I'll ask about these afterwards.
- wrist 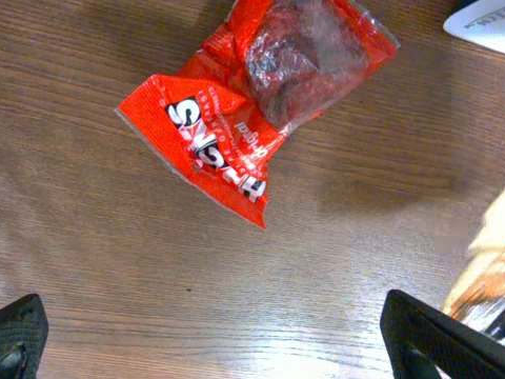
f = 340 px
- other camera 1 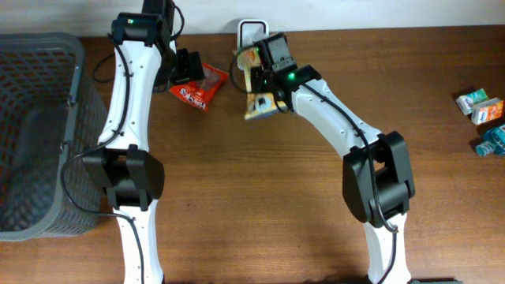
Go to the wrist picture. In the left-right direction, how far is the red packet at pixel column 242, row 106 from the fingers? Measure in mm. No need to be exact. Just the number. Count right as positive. 16
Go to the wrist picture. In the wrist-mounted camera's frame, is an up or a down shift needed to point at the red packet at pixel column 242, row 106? up
